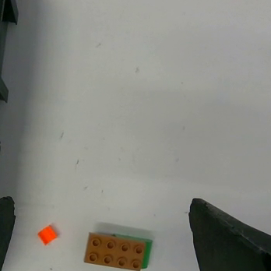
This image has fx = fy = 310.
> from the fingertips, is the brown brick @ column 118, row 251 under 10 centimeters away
no
